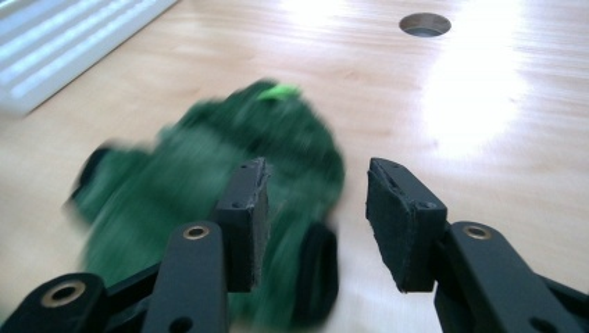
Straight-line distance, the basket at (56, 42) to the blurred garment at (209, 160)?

24.3 cm.

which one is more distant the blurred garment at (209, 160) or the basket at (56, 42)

The basket.

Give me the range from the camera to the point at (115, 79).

31.1 cm.

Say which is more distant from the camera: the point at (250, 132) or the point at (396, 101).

The point at (396, 101).

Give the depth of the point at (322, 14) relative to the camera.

34.7 cm.

